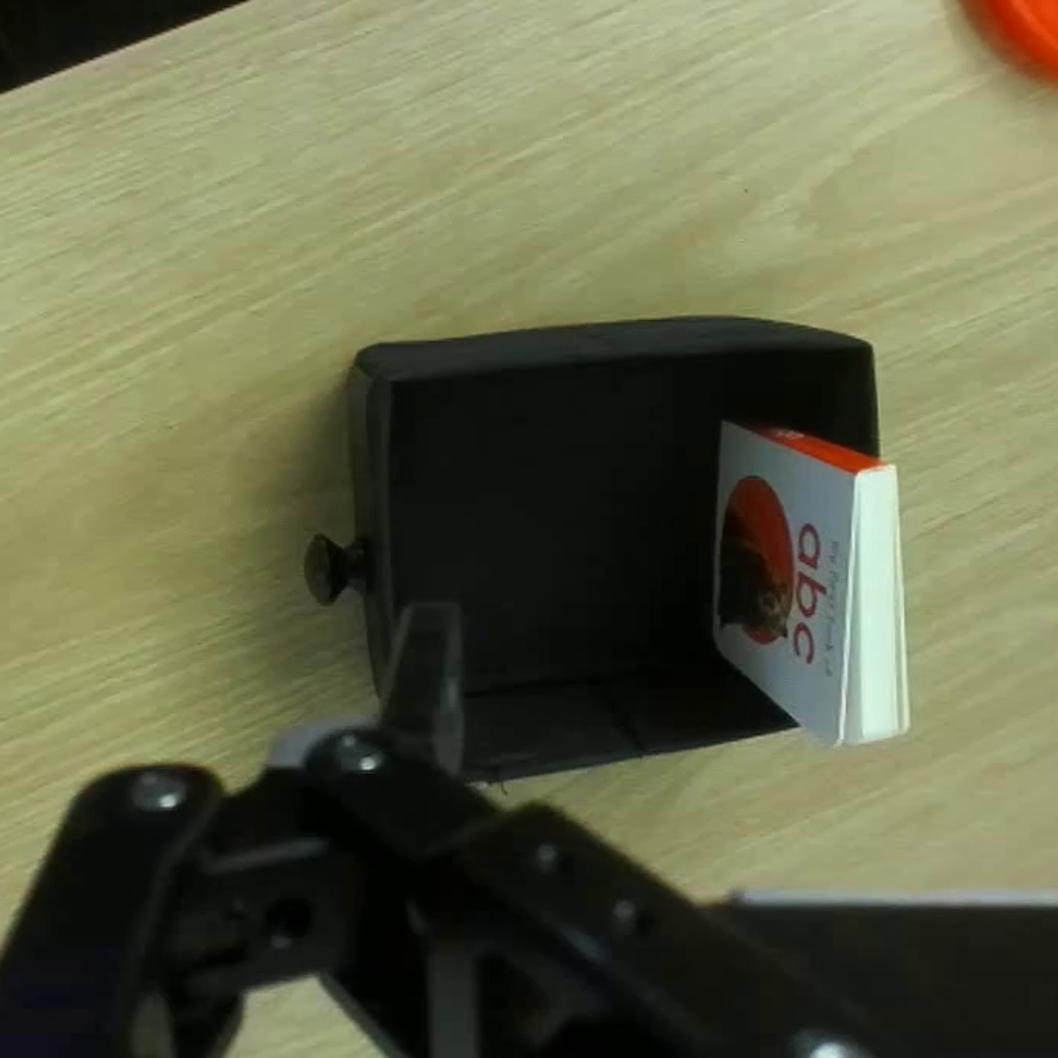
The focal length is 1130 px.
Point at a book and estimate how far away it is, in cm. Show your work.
Location: (805, 509)
Opposite edges: (799, 433), (814, 734)
Span in pixels = sqrt((814 - 799)^2 + (734 - 433)^2) = 301 px
True span ≈ 10.1 cm
Distance = focal length * true span / span in pixels = 1130 * 10.1 / 301 = 37.9 cm
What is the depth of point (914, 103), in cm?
42.9
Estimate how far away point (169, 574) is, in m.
0.40
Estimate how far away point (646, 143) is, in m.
0.41
